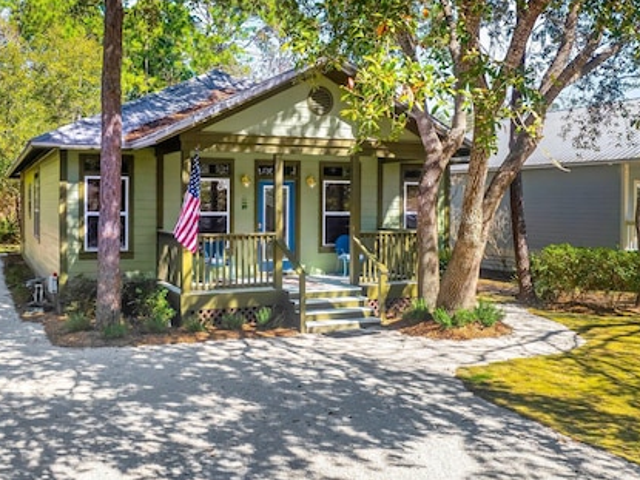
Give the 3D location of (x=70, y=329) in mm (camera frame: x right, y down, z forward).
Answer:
(-4330, 1546, 10909)

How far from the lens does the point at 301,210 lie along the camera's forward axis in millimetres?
14300

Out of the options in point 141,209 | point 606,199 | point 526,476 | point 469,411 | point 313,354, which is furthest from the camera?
point 606,199

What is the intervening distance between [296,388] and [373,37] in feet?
15.5

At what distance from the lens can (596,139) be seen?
19.7 meters

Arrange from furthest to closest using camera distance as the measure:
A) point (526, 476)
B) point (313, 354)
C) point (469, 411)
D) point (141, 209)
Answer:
point (141, 209), point (313, 354), point (469, 411), point (526, 476)

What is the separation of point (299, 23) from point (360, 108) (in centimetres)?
208

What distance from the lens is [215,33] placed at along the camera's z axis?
3587 cm

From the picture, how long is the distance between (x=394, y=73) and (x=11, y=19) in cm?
3583

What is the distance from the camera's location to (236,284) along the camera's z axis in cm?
1211

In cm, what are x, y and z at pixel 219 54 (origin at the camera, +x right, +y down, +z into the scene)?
(-583, -1074, 3634)

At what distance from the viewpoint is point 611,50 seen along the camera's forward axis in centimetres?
1068

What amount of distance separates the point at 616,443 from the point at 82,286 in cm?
961

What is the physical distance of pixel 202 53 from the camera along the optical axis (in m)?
35.9

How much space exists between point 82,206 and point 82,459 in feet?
25.1

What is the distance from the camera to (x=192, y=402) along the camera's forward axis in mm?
7508

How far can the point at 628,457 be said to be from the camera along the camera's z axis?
20.3 feet

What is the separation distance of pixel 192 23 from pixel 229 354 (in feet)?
95.0

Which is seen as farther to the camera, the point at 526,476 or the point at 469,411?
the point at 469,411

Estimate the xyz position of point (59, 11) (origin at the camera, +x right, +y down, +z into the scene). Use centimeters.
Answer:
(-1473, -1289, 3472)

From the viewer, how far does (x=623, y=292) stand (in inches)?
609

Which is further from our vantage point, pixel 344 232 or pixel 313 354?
pixel 344 232

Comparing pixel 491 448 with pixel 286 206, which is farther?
pixel 286 206
